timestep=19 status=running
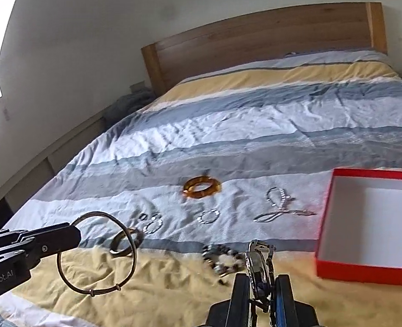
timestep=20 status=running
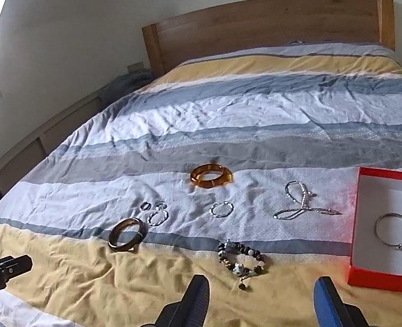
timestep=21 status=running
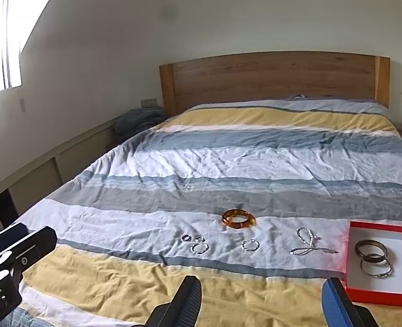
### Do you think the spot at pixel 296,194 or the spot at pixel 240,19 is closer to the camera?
The spot at pixel 296,194

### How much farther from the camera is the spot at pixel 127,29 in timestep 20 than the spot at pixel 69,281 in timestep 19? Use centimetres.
157.1 centimeters

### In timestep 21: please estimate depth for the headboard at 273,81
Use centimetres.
Roughly 192.6 centimeters

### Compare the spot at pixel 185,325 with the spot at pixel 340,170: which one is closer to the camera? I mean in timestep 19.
The spot at pixel 185,325

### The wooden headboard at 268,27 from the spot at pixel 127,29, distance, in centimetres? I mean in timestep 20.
Roughly 117.9 centimeters

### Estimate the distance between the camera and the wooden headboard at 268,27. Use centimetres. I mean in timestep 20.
Roughly 165.3 centimeters

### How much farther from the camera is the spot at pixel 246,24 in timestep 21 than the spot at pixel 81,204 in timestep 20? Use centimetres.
129.1 centimeters

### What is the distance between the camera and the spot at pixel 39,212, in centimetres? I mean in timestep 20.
Roughly 63.8 centimeters

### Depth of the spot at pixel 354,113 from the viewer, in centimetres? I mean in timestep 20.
Roughly 68.3 centimeters

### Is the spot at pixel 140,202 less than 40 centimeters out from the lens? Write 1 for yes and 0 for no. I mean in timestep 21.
0

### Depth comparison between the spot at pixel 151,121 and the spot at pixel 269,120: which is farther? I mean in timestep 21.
The spot at pixel 151,121

